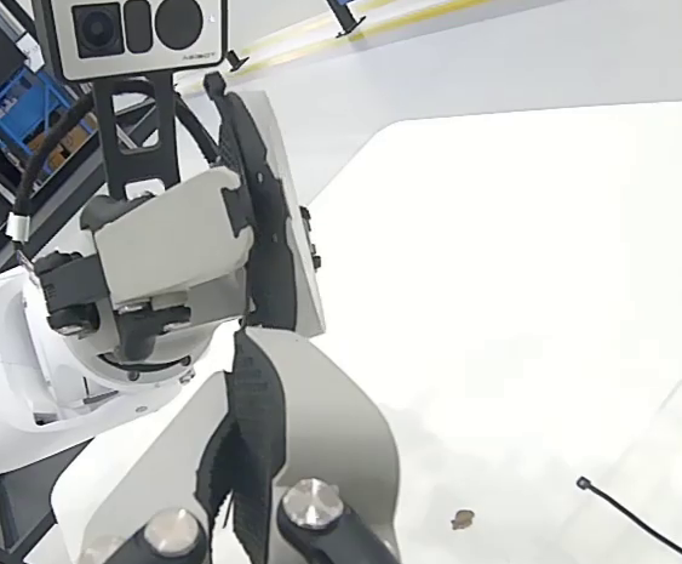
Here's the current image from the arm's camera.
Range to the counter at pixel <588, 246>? About 0.43 metres from the camera.
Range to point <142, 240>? About 0.13 metres from the camera.
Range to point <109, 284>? About 0.14 metres from the camera.
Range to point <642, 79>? About 1.74 metres from the camera.
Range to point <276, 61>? About 3.83 metres from the camera.
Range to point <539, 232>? About 0.46 metres from the camera.
